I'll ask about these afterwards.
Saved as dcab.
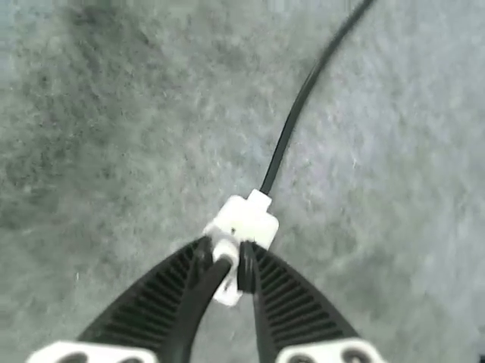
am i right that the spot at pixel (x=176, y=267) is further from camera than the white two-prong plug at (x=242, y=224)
No

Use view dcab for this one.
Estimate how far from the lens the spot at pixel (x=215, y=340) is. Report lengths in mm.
Around 191mm

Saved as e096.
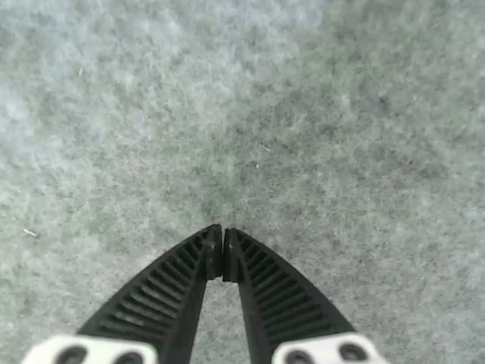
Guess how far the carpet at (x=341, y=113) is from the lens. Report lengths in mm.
Around 117mm

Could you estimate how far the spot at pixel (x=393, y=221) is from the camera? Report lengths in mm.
Around 129mm

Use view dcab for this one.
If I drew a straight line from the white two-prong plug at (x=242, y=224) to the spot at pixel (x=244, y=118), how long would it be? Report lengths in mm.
Around 59mm

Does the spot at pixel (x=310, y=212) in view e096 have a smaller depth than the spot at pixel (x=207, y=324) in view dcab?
Yes

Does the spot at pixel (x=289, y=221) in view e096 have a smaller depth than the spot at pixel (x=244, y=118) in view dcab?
Yes

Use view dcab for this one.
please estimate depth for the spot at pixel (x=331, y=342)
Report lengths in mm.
Around 77mm

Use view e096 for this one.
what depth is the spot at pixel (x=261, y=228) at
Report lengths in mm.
Around 128mm

